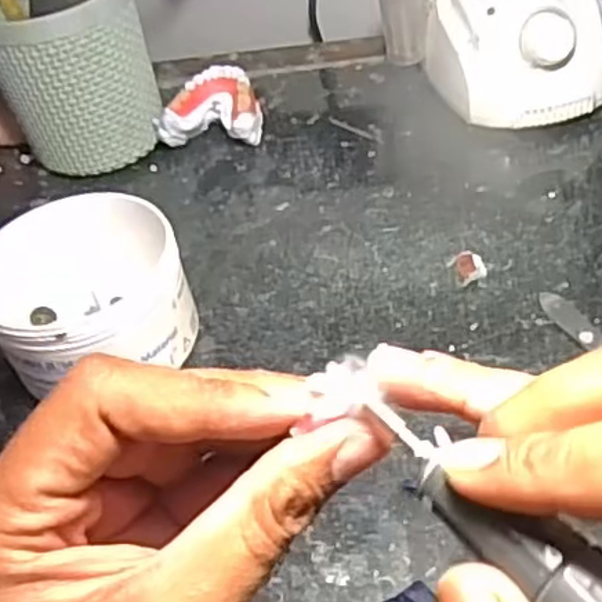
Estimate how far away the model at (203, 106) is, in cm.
53.5
